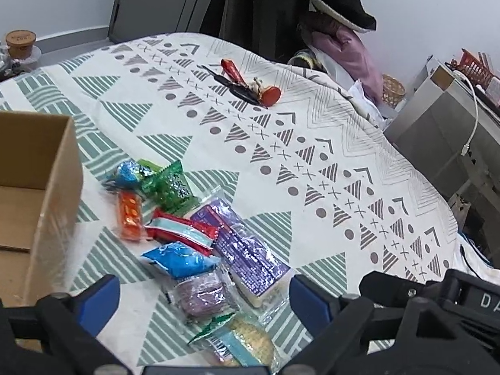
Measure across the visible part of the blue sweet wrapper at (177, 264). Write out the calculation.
Actual size ~ 3.1 cm
Edge pixels: (172, 277), (186, 245)
Size in the image = sqrt((186 - 172)**2 + (277 - 245)**2) = 35 px
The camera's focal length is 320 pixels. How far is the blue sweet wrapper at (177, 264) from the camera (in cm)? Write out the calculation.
Depth = focal length * actual size / size in the image = 320 * 3.1 / 35 = 28.3 cm
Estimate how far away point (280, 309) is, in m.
0.29
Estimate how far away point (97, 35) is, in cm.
149.5
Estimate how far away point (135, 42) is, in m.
0.56
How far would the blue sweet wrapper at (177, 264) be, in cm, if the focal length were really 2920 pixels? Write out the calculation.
Depth = focal length * actual size / size in the image = 2920 * 3.1 / 35 = 258.6 cm
